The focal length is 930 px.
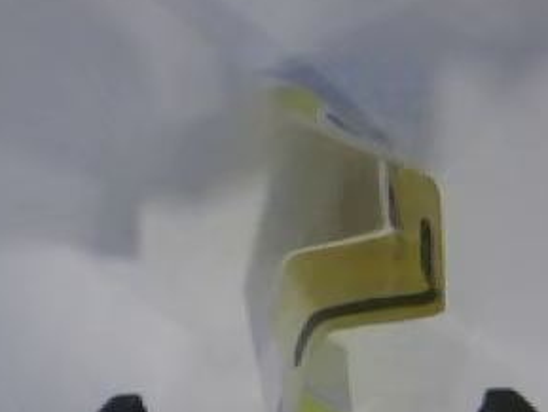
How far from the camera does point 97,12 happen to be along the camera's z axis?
0.515 ft

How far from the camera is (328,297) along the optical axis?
153 millimetres

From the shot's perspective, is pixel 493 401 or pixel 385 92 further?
pixel 385 92

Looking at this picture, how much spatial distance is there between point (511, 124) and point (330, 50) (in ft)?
0.120

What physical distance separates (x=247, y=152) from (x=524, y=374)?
0.237 ft

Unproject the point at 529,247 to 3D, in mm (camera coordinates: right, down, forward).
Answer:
(49, 8, 177)

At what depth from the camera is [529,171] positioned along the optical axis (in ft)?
0.569

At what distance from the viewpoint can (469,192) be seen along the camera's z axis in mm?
173

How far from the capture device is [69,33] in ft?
0.515

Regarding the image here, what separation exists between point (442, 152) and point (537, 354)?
0.047 meters

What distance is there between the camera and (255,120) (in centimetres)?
16.5

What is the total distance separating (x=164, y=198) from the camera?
166mm

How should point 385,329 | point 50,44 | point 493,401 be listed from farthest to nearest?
point 385,329, point 50,44, point 493,401

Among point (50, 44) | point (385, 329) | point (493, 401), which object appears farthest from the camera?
point (385, 329)

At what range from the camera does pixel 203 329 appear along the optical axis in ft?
0.569

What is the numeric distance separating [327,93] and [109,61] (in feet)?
0.124

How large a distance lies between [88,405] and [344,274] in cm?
5.6

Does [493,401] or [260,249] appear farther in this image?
[260,249]

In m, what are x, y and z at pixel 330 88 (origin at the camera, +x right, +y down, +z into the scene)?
(0.010, -0.021, 0.165)

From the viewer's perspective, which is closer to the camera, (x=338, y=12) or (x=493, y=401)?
(x=493, y=401)

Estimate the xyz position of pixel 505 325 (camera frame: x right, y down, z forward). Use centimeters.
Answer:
(4.6, 2.4, 18.1)

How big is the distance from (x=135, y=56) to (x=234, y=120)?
2.0 centimetres

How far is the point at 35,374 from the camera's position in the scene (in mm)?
171
